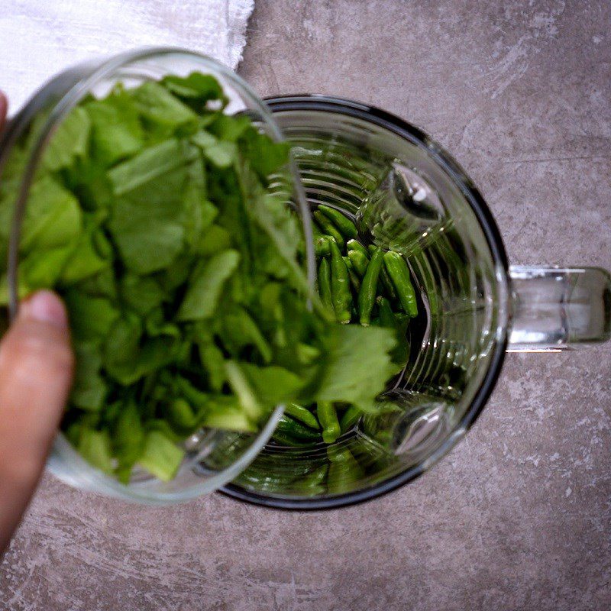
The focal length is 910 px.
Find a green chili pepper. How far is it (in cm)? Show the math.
Pixel: (340, 286)
Edges: (334, 242), (344, 323)
Size in the image = √((344 - 334)² + (323 - 242)²) = 82 px
Actual size ≈ 4.2 cm
Depth = focal length · actual size / size in the image = 910 · 4.2 / 82 = 46.6 cm
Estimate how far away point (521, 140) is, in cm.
56.1
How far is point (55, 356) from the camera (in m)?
0.320
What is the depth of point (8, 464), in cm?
33.4
